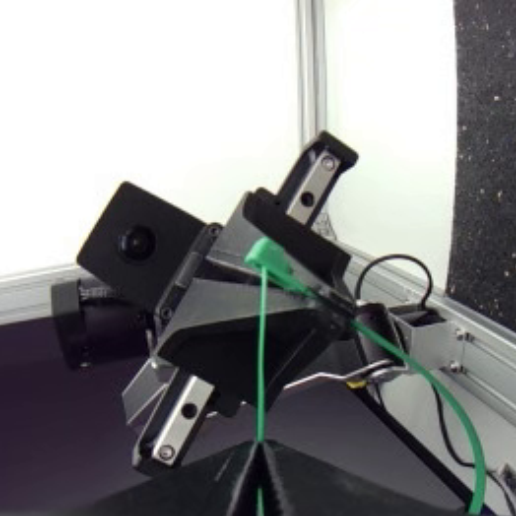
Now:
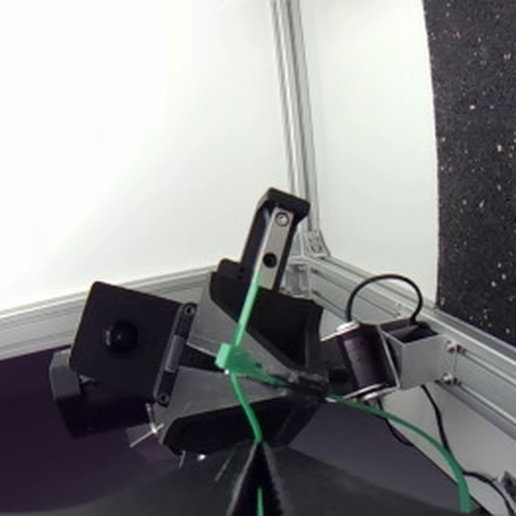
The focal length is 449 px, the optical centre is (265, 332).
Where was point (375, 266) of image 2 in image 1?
[385, 250]
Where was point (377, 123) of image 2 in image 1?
[395, 109]
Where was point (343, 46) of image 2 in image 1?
[366, 31]
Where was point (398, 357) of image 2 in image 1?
[406, 340]
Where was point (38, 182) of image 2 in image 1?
[46, 146]
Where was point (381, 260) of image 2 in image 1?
[391, 246]
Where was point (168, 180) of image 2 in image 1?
[178, 152]
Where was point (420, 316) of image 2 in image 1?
[429, 302]
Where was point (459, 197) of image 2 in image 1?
[477, 186]
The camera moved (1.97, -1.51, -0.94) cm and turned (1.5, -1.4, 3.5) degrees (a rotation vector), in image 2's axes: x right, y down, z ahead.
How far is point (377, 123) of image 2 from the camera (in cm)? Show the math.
Match in image 1: (395, 109)
Lens distortion: too large to triangulate
Depth: about 55.0 cm
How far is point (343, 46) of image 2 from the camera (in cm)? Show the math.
Match in image 1: (366, 31)
Lens distortion: too large to triangulate
Depth: about 56.6 cm
